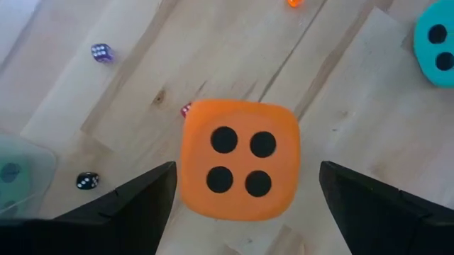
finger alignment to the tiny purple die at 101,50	Left 13 centimeters / up 5 centimeters.
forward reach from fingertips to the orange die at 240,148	4 centimeters.
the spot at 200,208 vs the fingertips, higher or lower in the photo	Lower.
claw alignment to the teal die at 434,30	Right 18 centimeters / up 7 centimeters.
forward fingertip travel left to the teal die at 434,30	13 centimeters.
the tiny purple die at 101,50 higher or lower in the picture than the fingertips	Higher.
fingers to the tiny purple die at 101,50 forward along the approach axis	12 centimeters.
